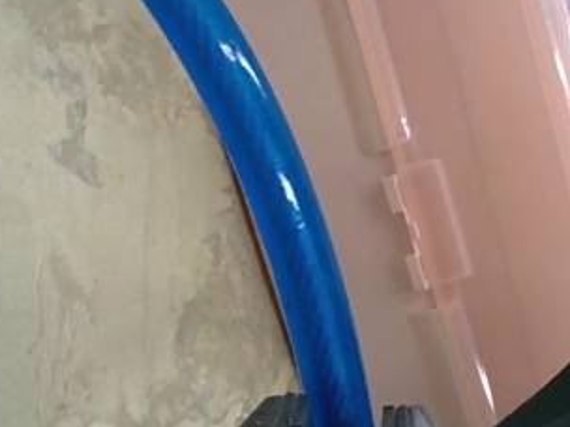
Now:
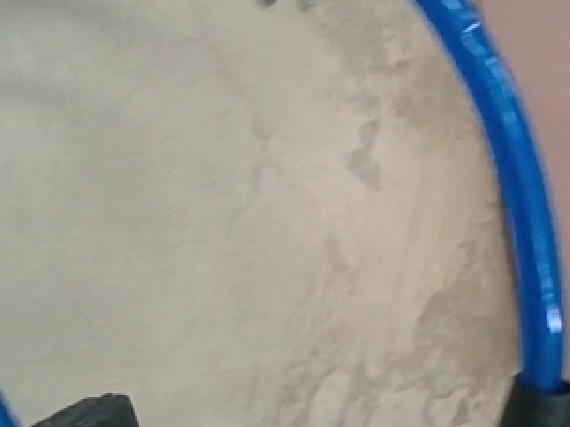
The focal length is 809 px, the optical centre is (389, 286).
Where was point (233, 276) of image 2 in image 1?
out of view
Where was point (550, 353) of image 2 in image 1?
moved
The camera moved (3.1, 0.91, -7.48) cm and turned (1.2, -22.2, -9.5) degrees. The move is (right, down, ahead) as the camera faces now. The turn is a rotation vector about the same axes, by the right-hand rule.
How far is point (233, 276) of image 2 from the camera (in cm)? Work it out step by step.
In image 1: out of view, so can't triangulate
Depth ≈ 37.8 cm
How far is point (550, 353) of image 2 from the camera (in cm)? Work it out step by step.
In image 1: it moved, so can't triangulate
Depth ≈ 21.6 cm
